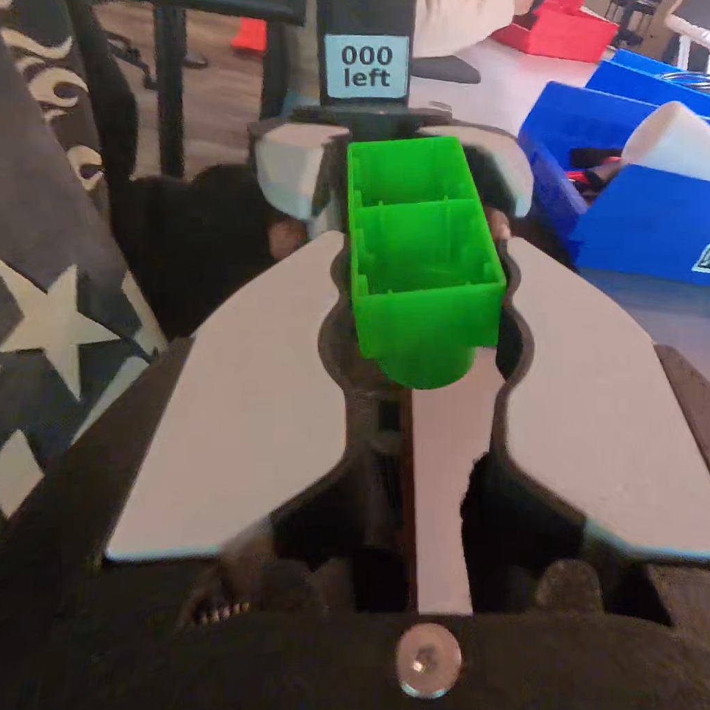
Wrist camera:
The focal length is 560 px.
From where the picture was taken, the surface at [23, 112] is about 9 inches away.
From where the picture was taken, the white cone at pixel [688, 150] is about 17 inches away.
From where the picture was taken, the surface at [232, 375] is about 4 inches away.
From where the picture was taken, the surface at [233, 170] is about 14 inches away.
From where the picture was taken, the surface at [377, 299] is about 4 inches away.
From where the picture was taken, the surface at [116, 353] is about 10 inches away.
